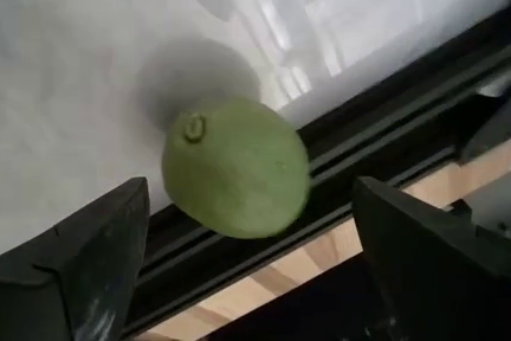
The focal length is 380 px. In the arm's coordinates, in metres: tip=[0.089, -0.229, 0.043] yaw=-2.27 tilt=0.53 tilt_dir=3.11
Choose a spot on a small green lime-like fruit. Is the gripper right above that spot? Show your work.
Small green lime-like fruit: pixel (234, 166)
Going straight down, the gripper lands at: (230, 155)
Offset right in the picture ≈ 0.001 m
Offset up in the picture ≈ -0.002 m
Picture right, in the arm's axes = (cos(yaw), sin(yaw)) = (cos(-2.27), sin(-2.27)) = (-0.644, -0.765)
Picture up, in the arm's axes = (-sin(yaw), cos(yaw)) = (0.765, -0.644)
Move = offset right × picture right + offset up × picture up = 0.001 × (-0.644, -0.765) + (-0.002) × (0.765, -0.644) = (-0.002, 0.001) m
Target = tip + move = (0.089, -0.229) + (-0.002, 0.001) = (0.087, -0.228) m
Length of the move = √((-0.002)² + 0.001²) = 0.002 m
Lined up (within 0.02 m)? 0.002 < 0.02, so yes
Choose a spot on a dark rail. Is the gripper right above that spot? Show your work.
Dark rail: pixel (388, 110)
Going straight down, the gripper lands at: (230, 155)
Offset right in the picture ≈ 0.096 m
Offset up in the picture ≈ -0.033 m (as if seen from straight overhead; perspective puts the point's pixel above the landing spot)
Picture right, in the arm's axes = (cos(yaw), sin(yaw)) = (cos(-2.27), sin(-2.27)) = (-0.644, -0.765)
Picture up, in the arm's axes = (-sin(yaw), cos(yaw)) = (0.765, -0.644)
Move = offset right × picture right + offset up × picture up = 0.096 × (-0.644, -0.765) + (-0.033) × (0.765, -0.644) = (-0.087, -0.052) m
Target = tip + move = (0.089, -0.229) + (-0.087, -0.052) = (0.002, -0.281) m
Length of the move = √((-0.087)² + (-0.052)²) = 0.101 m
Lined up (within 0.02 m)? 0.101 ≥ 0.02, so no
